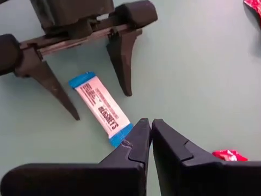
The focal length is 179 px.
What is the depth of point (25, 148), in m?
0.18
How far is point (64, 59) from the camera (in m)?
0.22
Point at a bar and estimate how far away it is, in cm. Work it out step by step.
Location: (102, 109)
Edges: (93, 114), (113, 99)
Size in pixels = sqrt((113 - 93)^2 + (114 - 99)^2) = 25 px
Actual size: about 3.0 cm
Distance from the camera = focal length * actual size / size in pixels = 179 * 3.0 / 25 = 21.5 cm
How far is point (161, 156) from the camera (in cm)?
8.4
